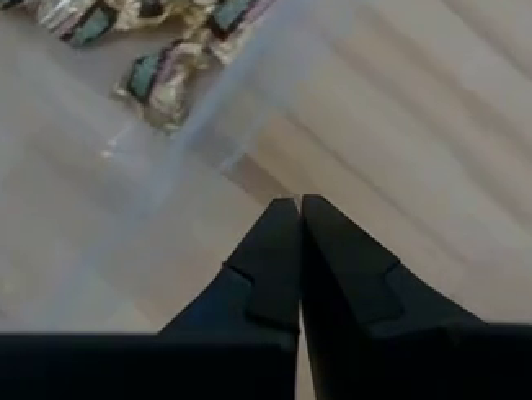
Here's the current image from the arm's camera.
Quick one: the small gold foil-wrapped candy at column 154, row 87 narrower than 6 cm? True or false? Answer: true
To get the small gold foil-wrapped candy to the horizontal middle of the wrist-camera image, which way does it need to be moved sideways? Answer: right
